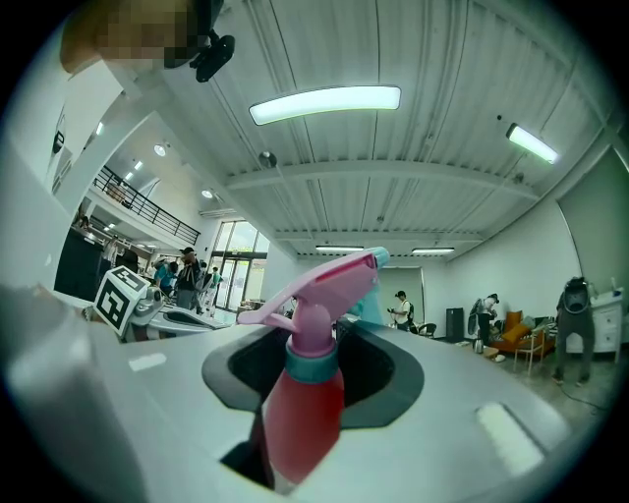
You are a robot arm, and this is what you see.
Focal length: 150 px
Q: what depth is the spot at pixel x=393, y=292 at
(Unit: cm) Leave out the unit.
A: 482.3
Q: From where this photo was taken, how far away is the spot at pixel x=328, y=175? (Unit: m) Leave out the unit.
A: 1.740
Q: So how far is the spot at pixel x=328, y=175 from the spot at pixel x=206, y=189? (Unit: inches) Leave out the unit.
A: 289.4
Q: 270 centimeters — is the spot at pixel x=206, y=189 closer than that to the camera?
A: nope
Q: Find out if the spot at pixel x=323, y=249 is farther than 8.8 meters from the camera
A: nope
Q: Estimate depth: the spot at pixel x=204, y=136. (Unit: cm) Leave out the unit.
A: 138.6
